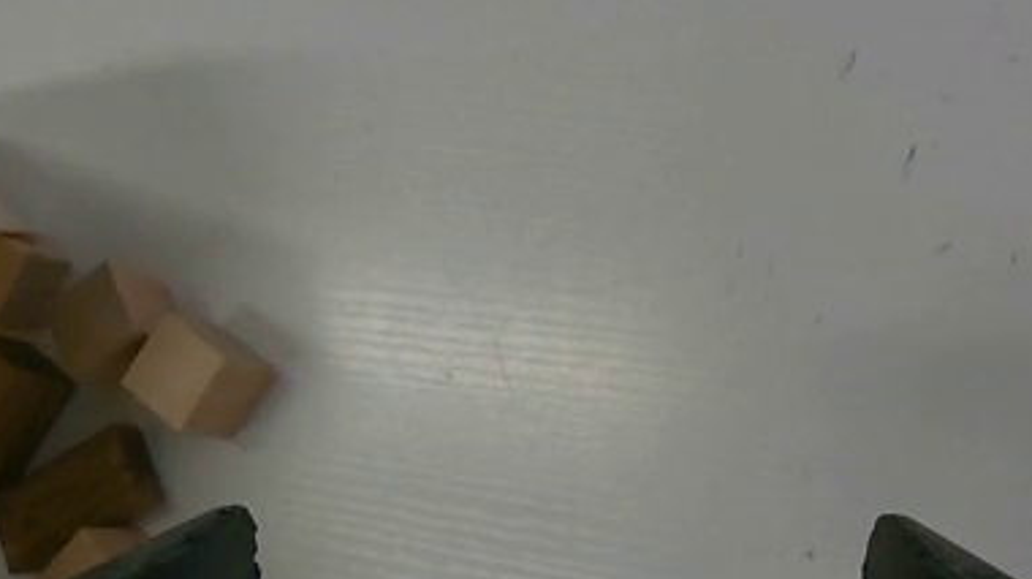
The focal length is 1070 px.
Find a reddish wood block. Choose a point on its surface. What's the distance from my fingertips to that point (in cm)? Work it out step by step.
Where the fingertips would meet: pixel (556, 538), depth ≈ 14.9 cm
Reddish wood block: pixel (196, 376), depth ≈ 34.4 cm
Ahead = object depth − fingertip depth = 34.4 − 14.9 = 19.5 cm
Right of the fingertips ≈ -12.3 cm
Down from the fingertips ≈ -2.8 cm
Straight-line distance = √(ahead² + right² + down²) = √(19.5² + (-12.3)² + (-2.8)²) = 23.2 cm
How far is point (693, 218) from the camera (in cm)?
33.9
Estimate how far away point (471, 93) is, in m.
0.364
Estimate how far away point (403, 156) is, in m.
0.368
